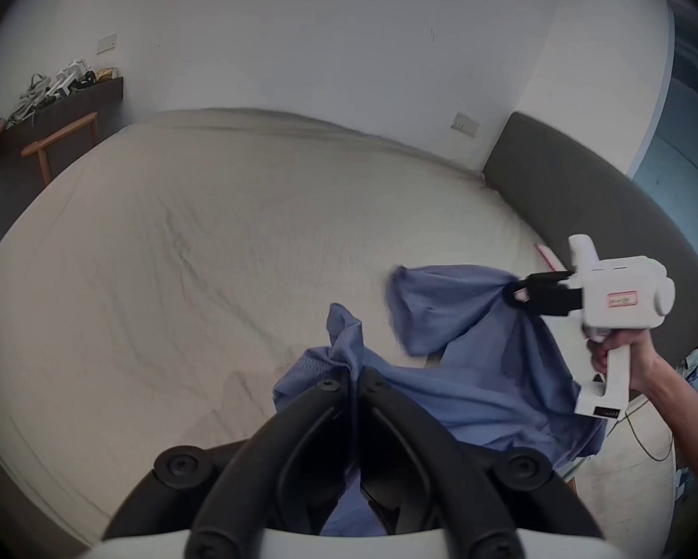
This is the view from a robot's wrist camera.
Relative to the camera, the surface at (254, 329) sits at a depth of 0.284 m.
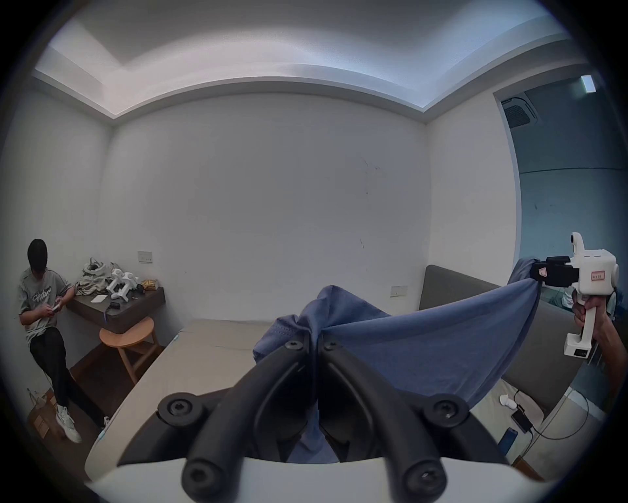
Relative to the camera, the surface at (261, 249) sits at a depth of 1.277 m.
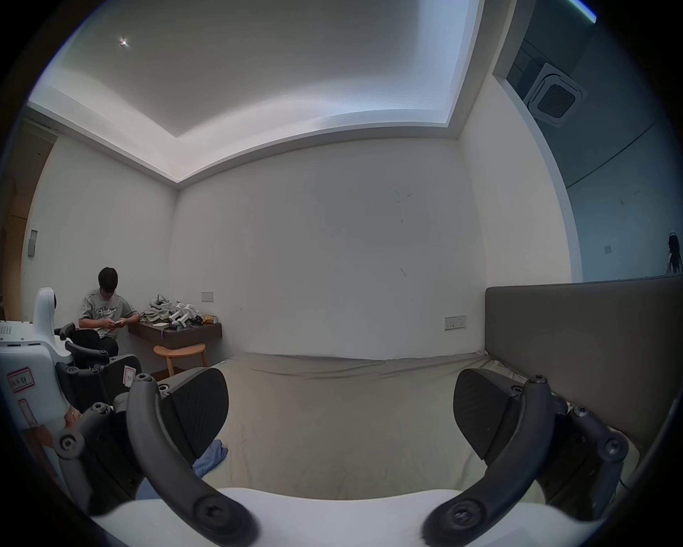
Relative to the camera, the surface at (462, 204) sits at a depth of 1.377 m.
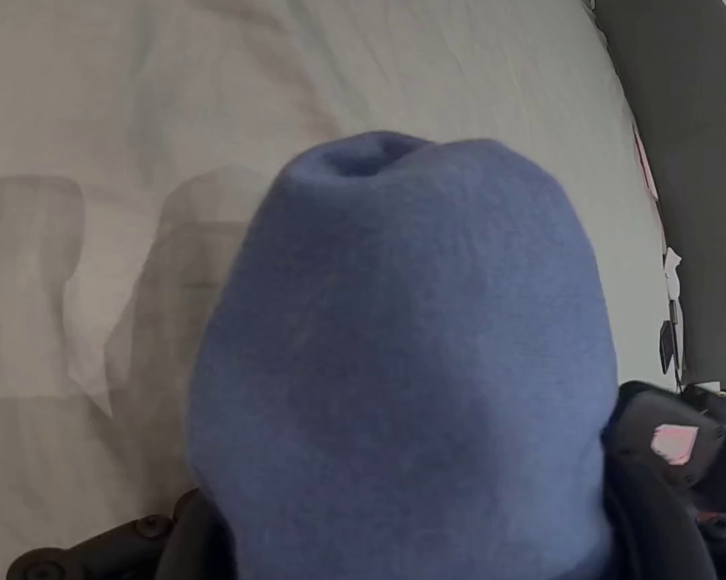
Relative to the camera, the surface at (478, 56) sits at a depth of 0.201 m.
